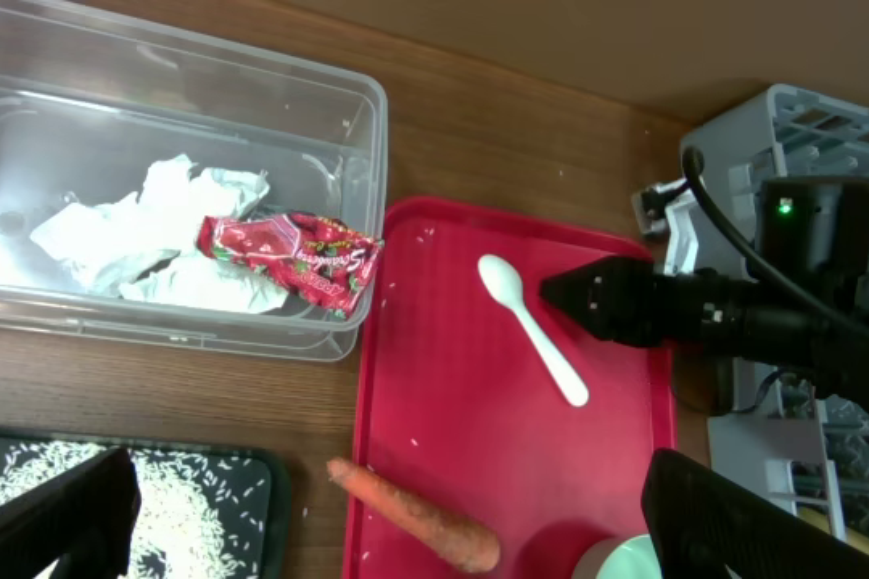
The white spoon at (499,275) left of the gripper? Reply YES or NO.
NO
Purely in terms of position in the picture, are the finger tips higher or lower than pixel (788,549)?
higher
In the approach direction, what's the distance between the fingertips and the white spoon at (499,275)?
0.361 metres
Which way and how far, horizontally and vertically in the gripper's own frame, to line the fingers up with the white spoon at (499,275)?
0.095 metres right, 0.124 metres down
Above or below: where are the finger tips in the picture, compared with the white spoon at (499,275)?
below
